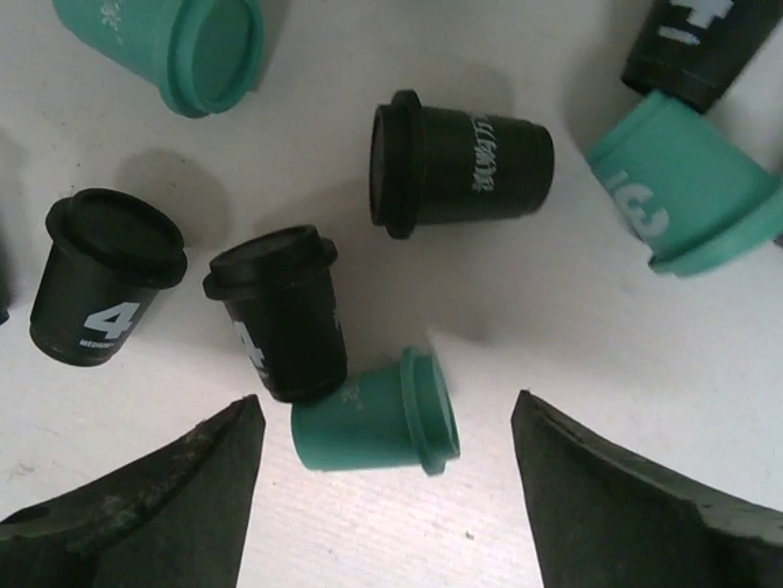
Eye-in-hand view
1. Could you estimate how far the numbered black capsule at (117, 248) is from the camera? Tell me briefly.
13.3 cm or so.
2. wondering how long the numbered black capsule at (117, 248) is
Tell me briefly.
Roughly 4.9 cm.
3. What distance separates the numbered black capsule at (117, 248) from the teal pod at (390, 419)? Tell me briefly.
My estimate is 8.2 cm.
